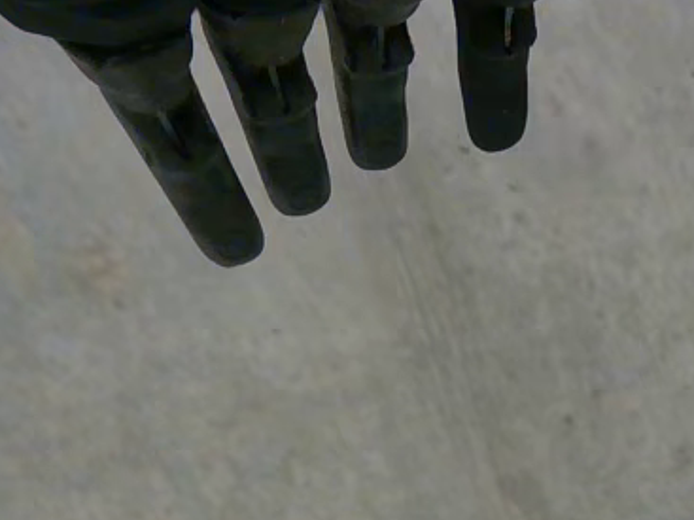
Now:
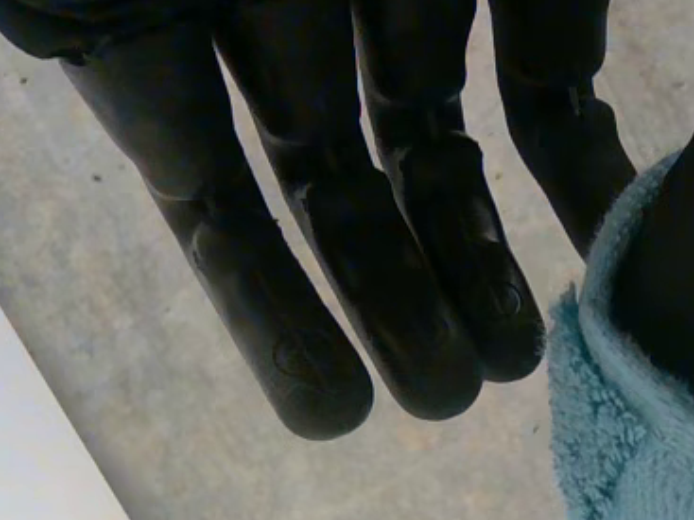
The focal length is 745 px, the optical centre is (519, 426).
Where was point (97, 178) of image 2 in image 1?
out of view
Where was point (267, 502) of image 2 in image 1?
out of view
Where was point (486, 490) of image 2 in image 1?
out of view
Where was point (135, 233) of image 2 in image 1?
out of view
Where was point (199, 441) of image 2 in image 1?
out of view
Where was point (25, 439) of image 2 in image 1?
out of view
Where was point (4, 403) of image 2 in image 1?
out of view
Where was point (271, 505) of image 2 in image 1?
out of view
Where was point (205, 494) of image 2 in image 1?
out of view
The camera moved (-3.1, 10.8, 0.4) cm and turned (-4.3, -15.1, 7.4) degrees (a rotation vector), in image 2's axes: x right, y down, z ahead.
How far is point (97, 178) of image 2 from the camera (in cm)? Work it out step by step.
Match in image 1: out of view, so can't triangulate
Estimated depth ≈ 62.8 cm
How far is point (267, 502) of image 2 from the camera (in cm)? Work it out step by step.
Match in image 1: out of view, so can't triangulate
Estimated depth ≈ 67.4 cm
